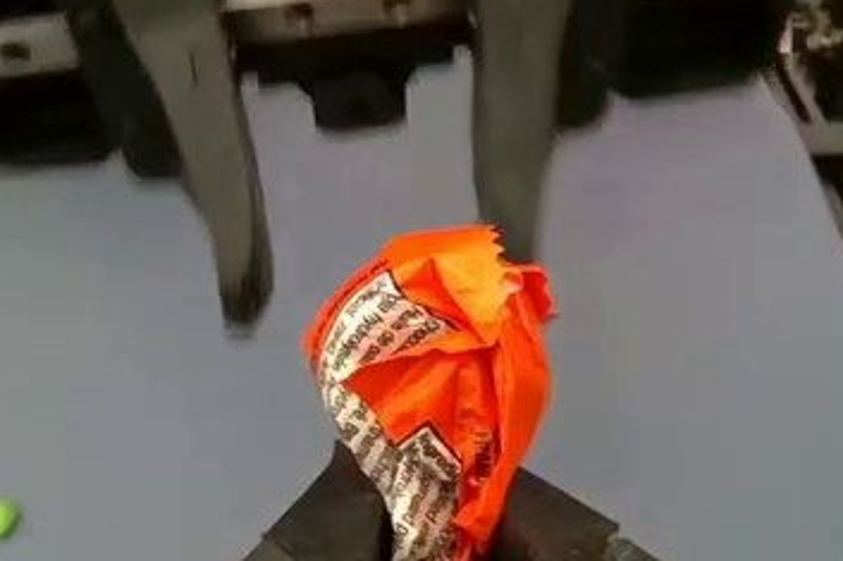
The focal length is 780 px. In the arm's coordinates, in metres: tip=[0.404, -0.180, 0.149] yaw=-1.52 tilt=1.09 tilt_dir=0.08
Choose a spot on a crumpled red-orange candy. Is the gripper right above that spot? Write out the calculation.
Crumpled red-orange candy: at (428, 452)
Where the gripper would land: (411, 486)
Offset right in the image ≈ 0.000 m
Offset up in the image ≈ -0.011 m, after correcting for the viewing angle (in raw pixels, the point is above the landing spot)
Image right, in the arm's axes = (cos(yaw), sin(yaw)) = (cos(-1.52), sin(-1.52)) = (0.051, -0.999)
Image up, in the arm's axes = (-sin(yaw), cos(yaw)) = (0.999, 0.051)
Move = offset right * image right + offset up * image up = 0.000 * (0.051, -0.999) + (-0.011) * (0.999, 0.051) = (-0.011, -0.001) m
New position = tip + move = (0.404, -0.180) + (-0.011, -0.001) = (0.393, -0.181) m
Length of the move = sqrt((-0.011)^2 + (-0.001)^2) = 0.011 m
Lined up (within 0.02 m)? 0.011 < 0.02, so yes
